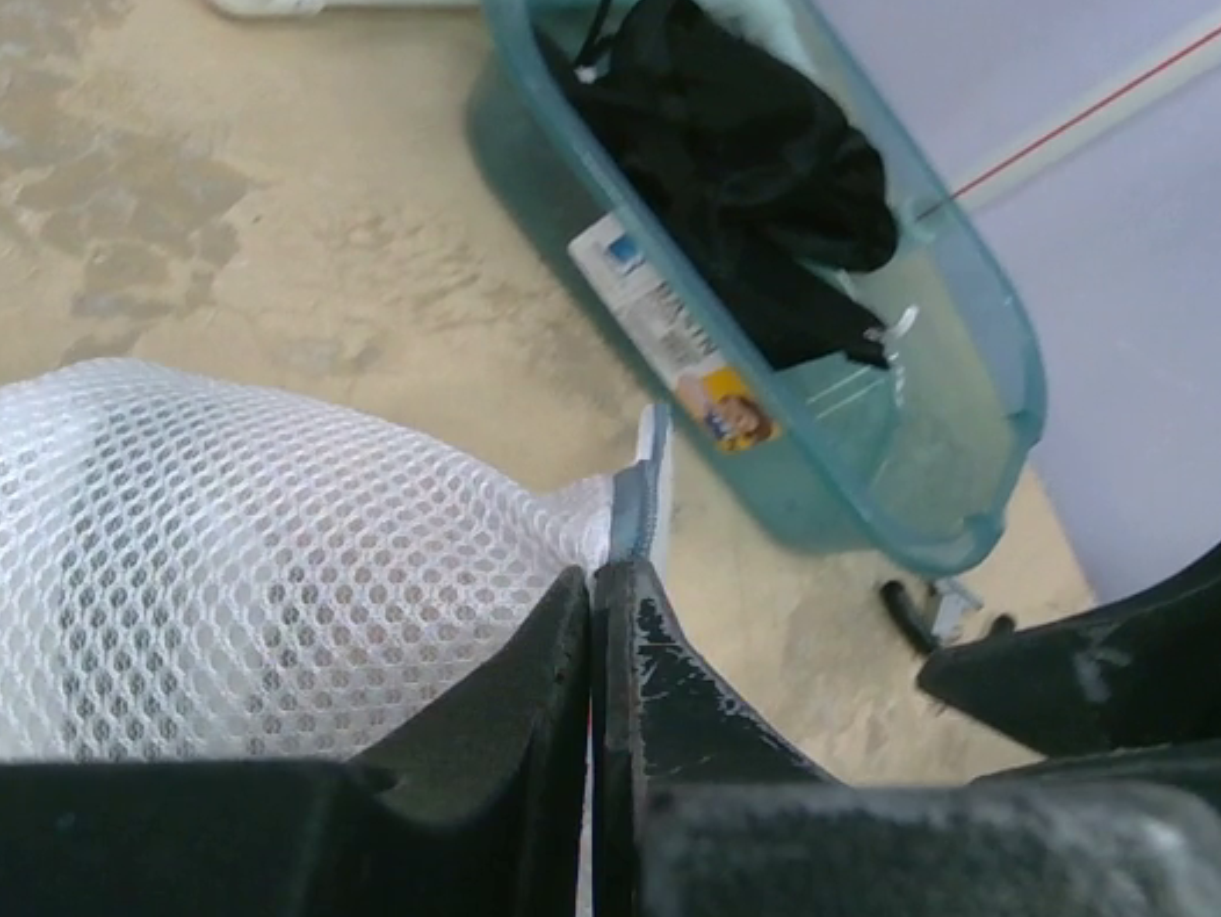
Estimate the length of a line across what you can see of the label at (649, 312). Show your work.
Actual size ≈ 12.4 cm
Edges: (585, 230), (752, 444)
Size in pixels = √((752 − 585)² + (444 − 230)²) = 271 px
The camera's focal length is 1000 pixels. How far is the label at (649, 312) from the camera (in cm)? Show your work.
Depth = focal length × actual size ÷ size in pixels = 1000 × 12.4 ÷ 271 = 45.8 cm
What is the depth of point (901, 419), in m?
0.621
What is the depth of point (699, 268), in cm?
46.0
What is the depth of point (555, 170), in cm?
44.5
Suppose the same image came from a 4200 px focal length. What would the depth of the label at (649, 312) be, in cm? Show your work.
Depth = focal length × actual size ÷ size in pixels = 4200 × 12.4 ÷ 271 = 192.2 cm
